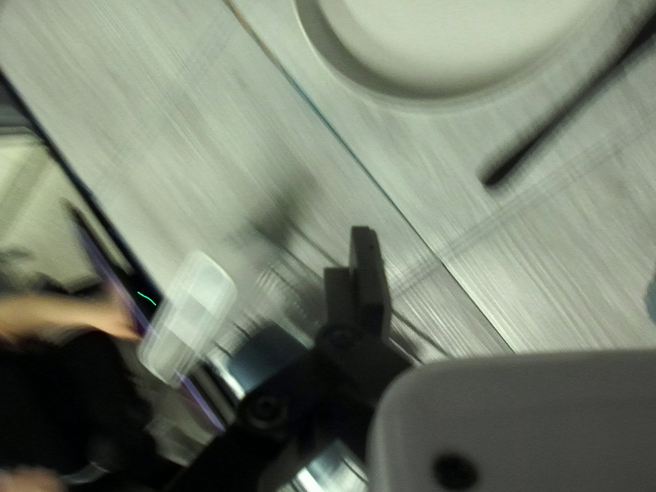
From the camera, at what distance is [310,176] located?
1.549 ft

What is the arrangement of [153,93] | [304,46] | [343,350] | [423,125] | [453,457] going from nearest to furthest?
[453,457]
[343,350]
[423,125]
[304,46]
[153,93]

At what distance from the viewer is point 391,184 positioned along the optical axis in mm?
438

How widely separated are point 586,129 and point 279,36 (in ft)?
0.887

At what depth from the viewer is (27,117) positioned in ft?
2.112

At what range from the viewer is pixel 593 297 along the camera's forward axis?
389mm

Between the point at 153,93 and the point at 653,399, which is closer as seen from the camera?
the point at 653,399

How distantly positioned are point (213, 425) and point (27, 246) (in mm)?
2010

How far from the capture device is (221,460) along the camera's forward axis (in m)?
0.092

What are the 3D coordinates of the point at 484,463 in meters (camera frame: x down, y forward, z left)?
(0.031, 0.070, -0.022)

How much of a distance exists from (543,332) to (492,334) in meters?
0.041

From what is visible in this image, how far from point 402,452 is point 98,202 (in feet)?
2.056

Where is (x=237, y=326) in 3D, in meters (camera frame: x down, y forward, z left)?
(0.080, 0.484, 0.089)

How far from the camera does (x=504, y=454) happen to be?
0.232 ft

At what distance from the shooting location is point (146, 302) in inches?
23.99

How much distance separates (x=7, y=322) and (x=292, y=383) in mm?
1077

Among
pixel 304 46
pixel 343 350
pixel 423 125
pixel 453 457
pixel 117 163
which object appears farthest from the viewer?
pixel 117 163

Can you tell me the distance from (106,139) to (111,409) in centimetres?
63.1

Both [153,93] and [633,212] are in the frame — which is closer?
[633,212]

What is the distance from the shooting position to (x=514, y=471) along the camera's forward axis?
2.71 inches

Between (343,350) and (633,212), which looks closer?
(343,350)

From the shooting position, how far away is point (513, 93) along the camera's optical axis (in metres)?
0.375

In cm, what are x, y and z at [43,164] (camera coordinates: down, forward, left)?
(-33.7, 200.7, 117.8)
